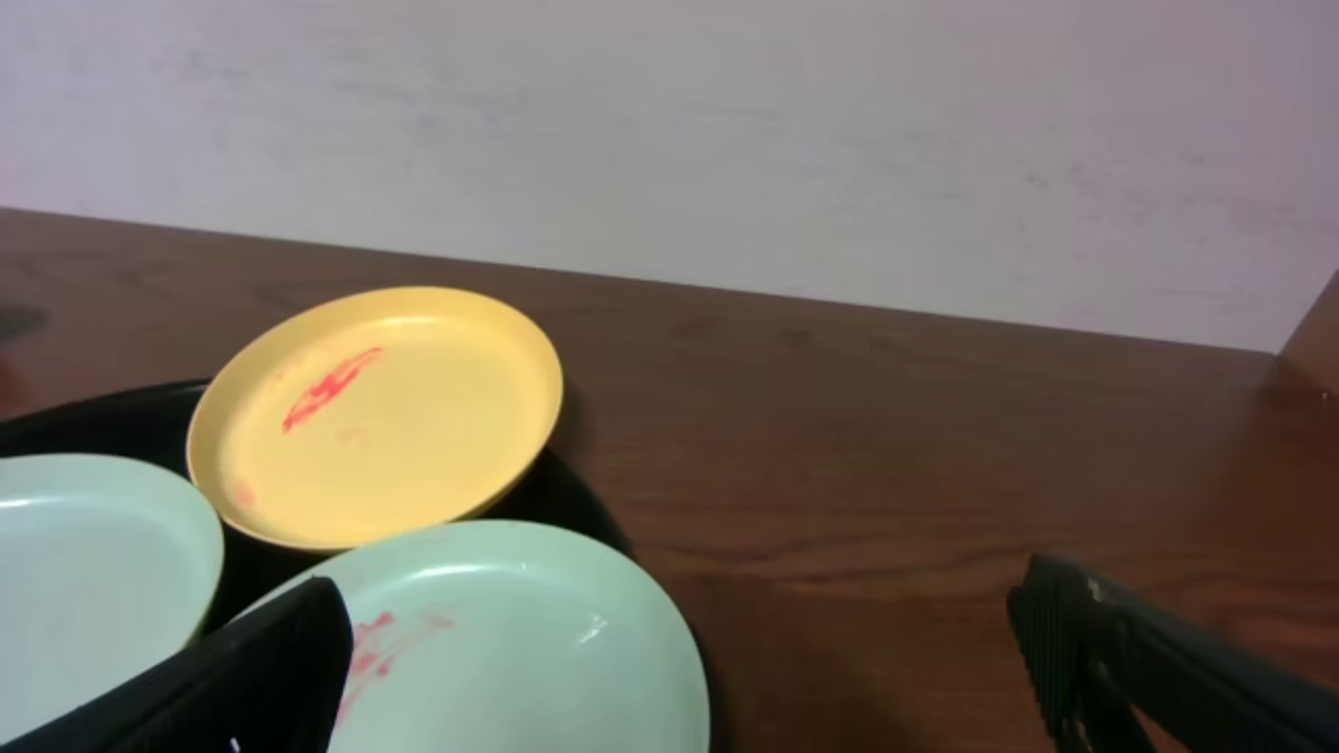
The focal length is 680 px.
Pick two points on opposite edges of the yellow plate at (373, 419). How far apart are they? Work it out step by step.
True size ≈ 18.0 cm
Opposite edges: (188, 463), (558, 367)
Size in the image = sqrt((558 - 188)^2 + (463 - 367)^2) = 382 px
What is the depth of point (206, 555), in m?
0.282
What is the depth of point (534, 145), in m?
0.562
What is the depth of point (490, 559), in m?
0.282
